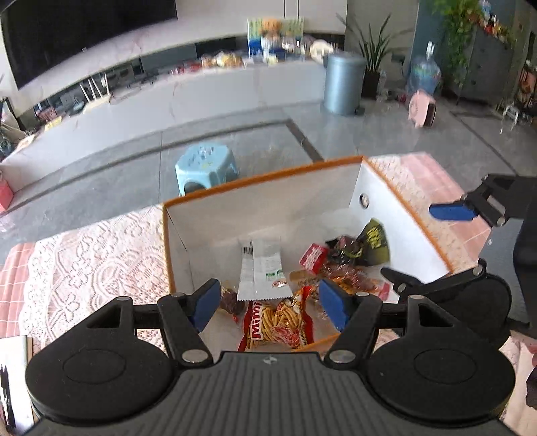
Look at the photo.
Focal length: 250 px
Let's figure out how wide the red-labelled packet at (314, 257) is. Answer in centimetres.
It measures about 3.0 cm.
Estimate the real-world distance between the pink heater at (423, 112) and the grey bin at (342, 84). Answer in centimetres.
60.2 cm
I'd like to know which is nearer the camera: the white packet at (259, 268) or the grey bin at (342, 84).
The white packet is nearer the lens.
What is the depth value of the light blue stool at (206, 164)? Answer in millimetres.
Around 927 mm.
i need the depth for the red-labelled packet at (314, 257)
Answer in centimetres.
33.7 cm, roughly.
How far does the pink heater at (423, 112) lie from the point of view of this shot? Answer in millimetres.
The depth is 1336 mm.
